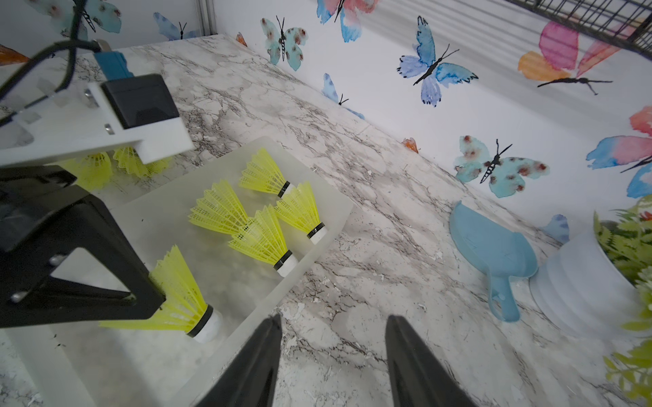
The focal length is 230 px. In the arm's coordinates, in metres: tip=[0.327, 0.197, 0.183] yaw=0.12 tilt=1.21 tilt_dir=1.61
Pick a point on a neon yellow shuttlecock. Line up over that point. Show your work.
Neon yellow shuttlecock: pixel (218, 214)
Going straight down, the gripper lands at: (288, 384)
Gap right in the picture: about -0.100 m
Gap up in the picture: about 0.133 m
Picture right, in the arm's axes = (cos(yaw), sin(yaw)) = (cos(0.12), sin(0.12)) = (0.993, 0.120)
Picture up, in the arm's axes = (-sin(yaw), cos(yaw)) = (-0.120, 0.993)
Move = gap right * picture right + gap up * picture up = -0.100 * (0.993, 0.120) + 0.133 * (-0.120, 0.993) = (-0.115, 0.120) m
Target = tip + move = (0.327, 0.197) + (-0.115, 0.120) = (0.212, 0.317) m
Distance to move = sqrt((-0.115)^2 + 0.120^2) = 0.166 m
Lined up to begin with (within 0.02 m)? 0.166 >= 0.02, so no
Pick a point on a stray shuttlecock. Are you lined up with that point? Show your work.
Stray shuttlecock: pixel (295, 208)
Going straight down, the gripper lands at: (288, 384)
Gap right in the picture: about -0.016 m, ignoring height (the point only appears right of the landing spot because of the viewpoint)
Gap up in the picture: about 0.159 m
Picture right, in the arm's axes = (cos(yaw), sin(yaw)) = (cos(0.12), sin(0.12)) = (0.993, 0.120)
Picture up, in the arm's axes = (-sin(yaw), cos(yaw)) = (-0.120, 0.993)
Move = gap right * picture right + gap up * picture up = -0.016 * (0.993, 0.120) + 0.159 * (-0.120, 0.993) = (-0.035, 0.156) m
Target = tip + move = (0.327, 0.197) + (-0.035, 0.156) = (0.292, 0.353) m
Distance to move = sqrt((-0.035)^2 + 0.156^2) = 0.160 m
Lined up (within 0.02 m)? 0.160 >= 0.02, so no
